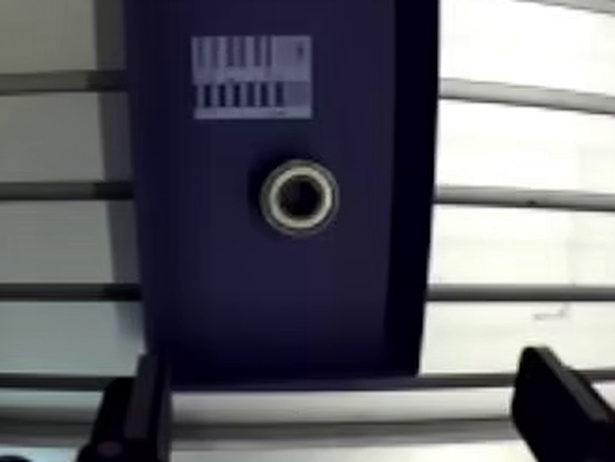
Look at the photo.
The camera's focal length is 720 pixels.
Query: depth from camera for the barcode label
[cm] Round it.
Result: 30 centimeters
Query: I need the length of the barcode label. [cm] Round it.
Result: 5 centimeters
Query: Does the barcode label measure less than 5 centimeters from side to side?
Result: Yes
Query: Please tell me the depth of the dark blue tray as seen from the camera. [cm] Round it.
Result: 33 centimeters
